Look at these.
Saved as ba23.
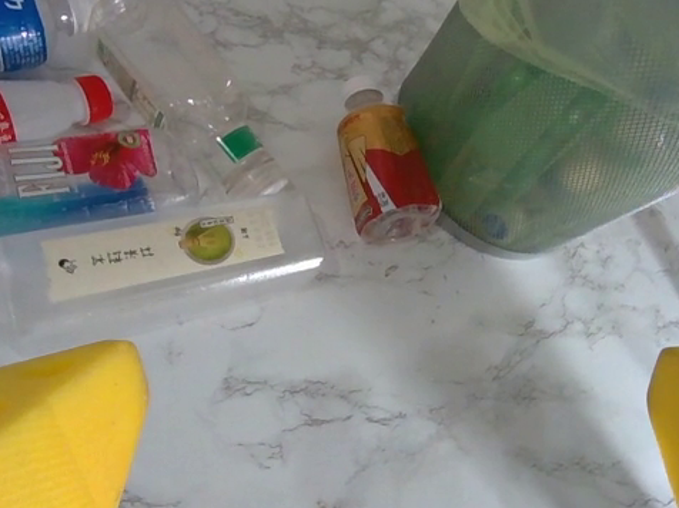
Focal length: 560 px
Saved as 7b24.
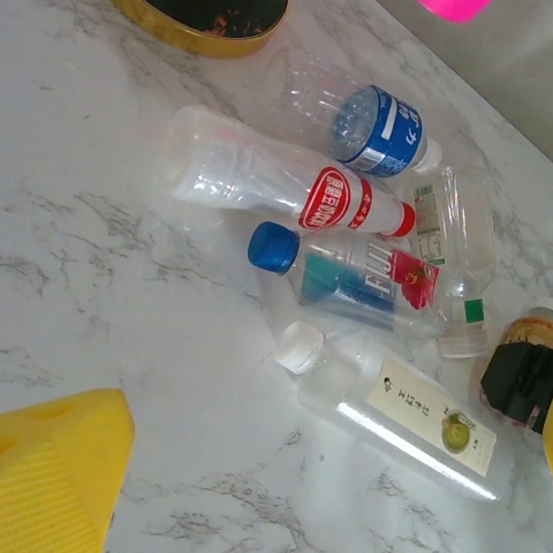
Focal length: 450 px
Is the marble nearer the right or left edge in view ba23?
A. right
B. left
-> A
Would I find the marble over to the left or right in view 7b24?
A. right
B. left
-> B
